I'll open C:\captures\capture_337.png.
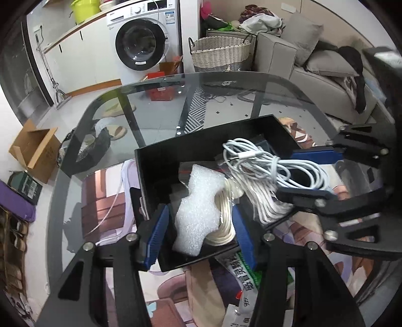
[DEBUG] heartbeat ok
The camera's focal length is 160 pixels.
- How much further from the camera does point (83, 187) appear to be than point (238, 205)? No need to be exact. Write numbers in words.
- nine centimetres
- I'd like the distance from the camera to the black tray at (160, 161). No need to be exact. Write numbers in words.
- seventeen centimetres
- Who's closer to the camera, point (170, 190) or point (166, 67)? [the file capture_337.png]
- point (170, 190)
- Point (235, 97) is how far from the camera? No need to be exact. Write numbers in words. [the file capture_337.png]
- thirty-nine centimetres
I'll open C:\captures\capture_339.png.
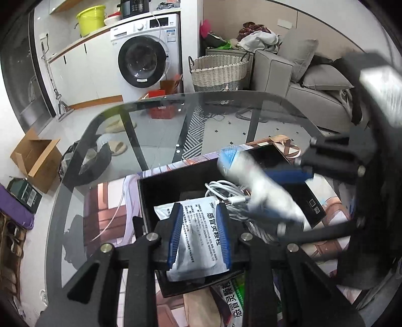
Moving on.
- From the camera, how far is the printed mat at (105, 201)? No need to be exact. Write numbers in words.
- twenty-one centimetres
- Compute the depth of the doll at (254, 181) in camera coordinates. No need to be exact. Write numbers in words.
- fourteen centimetres
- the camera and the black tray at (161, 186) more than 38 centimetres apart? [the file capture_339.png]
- no
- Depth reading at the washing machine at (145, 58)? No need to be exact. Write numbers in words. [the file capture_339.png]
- one hundred centimetres
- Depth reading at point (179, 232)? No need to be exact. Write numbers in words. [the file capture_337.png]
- twelve centimetres
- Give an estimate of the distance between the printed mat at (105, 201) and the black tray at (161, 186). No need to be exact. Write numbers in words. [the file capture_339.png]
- twelve centimetres
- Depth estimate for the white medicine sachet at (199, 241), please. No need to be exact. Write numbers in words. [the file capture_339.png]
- thirteen centimetres
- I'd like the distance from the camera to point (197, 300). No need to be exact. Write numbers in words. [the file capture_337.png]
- thirteen centimetres
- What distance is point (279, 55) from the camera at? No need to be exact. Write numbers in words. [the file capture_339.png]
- ninety-seven centimetres
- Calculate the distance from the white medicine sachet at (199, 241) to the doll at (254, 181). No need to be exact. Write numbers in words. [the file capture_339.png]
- eight centimetres
